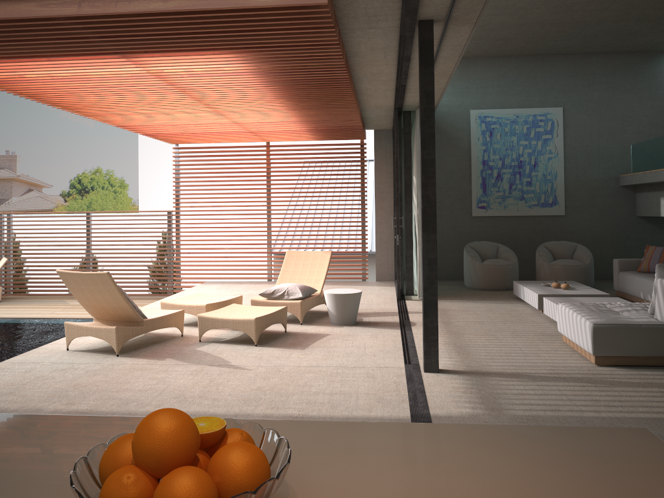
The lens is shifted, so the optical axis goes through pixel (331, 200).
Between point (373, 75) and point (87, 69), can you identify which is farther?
point (373, 75)

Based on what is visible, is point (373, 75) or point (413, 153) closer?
point (373, 75)

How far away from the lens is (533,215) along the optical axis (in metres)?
10.9

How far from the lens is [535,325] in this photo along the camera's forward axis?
667cm

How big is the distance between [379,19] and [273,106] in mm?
3099

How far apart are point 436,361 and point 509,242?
6.73 metres

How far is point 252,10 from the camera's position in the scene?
4.04m

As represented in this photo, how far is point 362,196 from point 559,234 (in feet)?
12.5

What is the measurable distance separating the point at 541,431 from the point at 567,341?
16.3 ft

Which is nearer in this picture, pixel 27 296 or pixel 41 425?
pixel 41 425

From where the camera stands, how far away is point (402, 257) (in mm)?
9161

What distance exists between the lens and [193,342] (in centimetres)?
606

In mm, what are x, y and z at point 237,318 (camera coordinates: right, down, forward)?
(-980, 1215, 5910)

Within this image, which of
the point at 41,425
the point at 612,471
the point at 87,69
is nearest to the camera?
the point at 612,471

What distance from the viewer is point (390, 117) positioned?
9.82 meters

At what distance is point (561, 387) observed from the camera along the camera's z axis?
432cm

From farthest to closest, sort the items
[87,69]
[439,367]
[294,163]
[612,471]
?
[294,163] > [87,69] > [439,367] > [612,471]

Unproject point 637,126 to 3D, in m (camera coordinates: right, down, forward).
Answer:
(5.74, -1.40, 10.78)

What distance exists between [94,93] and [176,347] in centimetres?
312

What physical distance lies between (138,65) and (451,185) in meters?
7.04

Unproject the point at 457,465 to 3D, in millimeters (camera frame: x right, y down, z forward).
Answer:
(218, 460, 994)

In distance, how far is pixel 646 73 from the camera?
10.8 meters

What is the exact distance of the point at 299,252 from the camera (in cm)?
812
